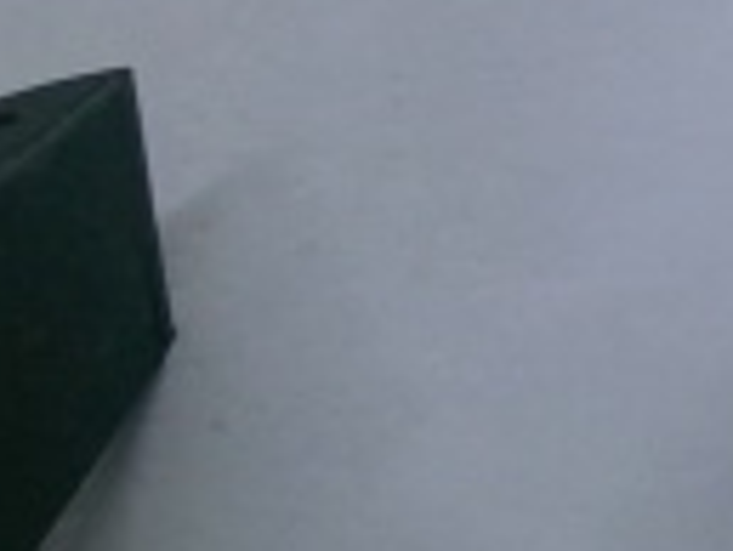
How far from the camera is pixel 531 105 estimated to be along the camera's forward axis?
10.5 centimetres

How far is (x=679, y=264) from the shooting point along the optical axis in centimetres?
9.8

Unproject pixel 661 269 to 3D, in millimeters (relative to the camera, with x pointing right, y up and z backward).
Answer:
(24, 0, -98)

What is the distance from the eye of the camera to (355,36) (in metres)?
0.11

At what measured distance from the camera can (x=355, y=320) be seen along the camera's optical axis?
100mm

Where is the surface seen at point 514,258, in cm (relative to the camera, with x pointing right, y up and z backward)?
(1.2, 0.1, -10.0)

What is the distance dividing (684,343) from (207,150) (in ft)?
0.14

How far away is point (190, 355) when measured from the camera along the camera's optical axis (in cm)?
10.1

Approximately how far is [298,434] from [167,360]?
0.01 m

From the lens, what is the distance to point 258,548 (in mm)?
95

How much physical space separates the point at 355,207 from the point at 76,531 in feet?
0.10

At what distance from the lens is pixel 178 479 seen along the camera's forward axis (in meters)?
0.10

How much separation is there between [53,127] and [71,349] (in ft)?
0.04

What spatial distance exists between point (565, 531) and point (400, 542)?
0.040 ft

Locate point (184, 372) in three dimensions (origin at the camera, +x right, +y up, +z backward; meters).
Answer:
(-0.013, -0.007, -0.100)

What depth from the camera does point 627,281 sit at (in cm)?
9.8

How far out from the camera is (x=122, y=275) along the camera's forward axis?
0.09 meters

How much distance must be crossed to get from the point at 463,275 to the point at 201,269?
0.068ft
